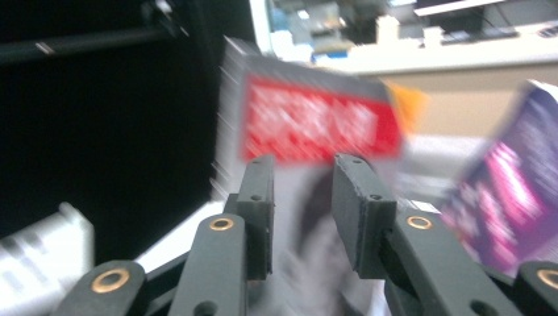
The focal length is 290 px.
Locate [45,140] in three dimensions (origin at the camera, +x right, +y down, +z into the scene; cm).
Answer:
(-83.8, -6.7, 101.9)

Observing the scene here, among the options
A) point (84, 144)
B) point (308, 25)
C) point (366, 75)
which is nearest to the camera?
point (84, 144)

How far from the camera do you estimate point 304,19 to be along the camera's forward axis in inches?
170.56

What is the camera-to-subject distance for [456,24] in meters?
1.657

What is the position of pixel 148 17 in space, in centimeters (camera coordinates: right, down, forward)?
(-59.0, -63.6, 128.1)

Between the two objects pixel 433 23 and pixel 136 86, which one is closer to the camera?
pixel 136 86

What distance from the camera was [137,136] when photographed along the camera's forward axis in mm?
1316

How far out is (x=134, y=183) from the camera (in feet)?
4.366

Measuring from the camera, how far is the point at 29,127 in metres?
0.976

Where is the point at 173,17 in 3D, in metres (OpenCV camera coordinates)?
(-0.489, -0.652, 1.316)

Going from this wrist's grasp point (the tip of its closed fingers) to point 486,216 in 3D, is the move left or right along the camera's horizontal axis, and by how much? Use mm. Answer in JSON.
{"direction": "right", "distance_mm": 159}

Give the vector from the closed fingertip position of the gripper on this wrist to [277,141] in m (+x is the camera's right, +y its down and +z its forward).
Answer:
(-0.010, -0.018, 0.071)

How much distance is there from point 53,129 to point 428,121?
1.651 m

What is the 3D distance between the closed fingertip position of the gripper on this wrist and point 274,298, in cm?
11.7

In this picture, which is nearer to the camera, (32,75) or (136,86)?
(32,75)

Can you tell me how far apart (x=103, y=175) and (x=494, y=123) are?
1765mm

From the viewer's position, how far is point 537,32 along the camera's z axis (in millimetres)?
1292

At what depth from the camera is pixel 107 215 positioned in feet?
4.048

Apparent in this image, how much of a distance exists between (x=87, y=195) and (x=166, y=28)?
808 mm

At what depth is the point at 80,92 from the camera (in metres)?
1.093

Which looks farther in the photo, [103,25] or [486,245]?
[103,25]

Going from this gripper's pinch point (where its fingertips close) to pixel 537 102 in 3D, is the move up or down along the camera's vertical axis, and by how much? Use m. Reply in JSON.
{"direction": "up", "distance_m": 0.056}

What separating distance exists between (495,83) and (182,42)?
1.473m

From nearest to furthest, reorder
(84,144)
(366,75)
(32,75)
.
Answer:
(32,75), (84,144), (366,75)

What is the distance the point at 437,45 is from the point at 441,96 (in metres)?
0.261

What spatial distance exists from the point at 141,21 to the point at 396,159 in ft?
4.526

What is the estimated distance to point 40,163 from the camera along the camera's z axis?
1.011 m
